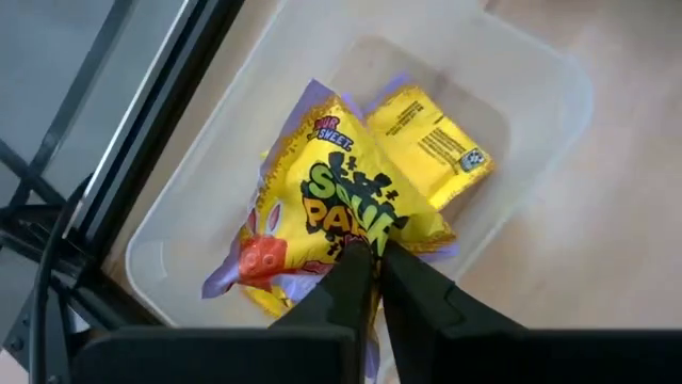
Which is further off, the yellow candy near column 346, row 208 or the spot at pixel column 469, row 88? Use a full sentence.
Of the yellow candy near column 346, row 208 and the spot at pixel column 469, row 88, the one with the larger depth is the spot at pixel column 469, row 88.
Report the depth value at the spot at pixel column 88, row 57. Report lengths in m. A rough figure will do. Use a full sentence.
The distance between the camera and the spot at pixel column 88, row 57 comes out to 1.26 m.
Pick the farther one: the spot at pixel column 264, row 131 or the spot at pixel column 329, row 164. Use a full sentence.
Of the spot at pixel column 264, row 131 and the spot at pixel column 329, row 164, the camera is farther from the spot at pixel column 264, row 131.
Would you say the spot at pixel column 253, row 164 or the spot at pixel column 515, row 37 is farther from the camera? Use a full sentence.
Between the spot at pixel column 253, row 164 and the spot at pixel column 515, row 37, the more distant from the lens is the spot at pixel column 253, row 164.
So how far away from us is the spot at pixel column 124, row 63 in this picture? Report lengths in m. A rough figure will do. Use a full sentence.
The spot at pixel column 124, row 63 appears at a camera distance of 1.22 m.
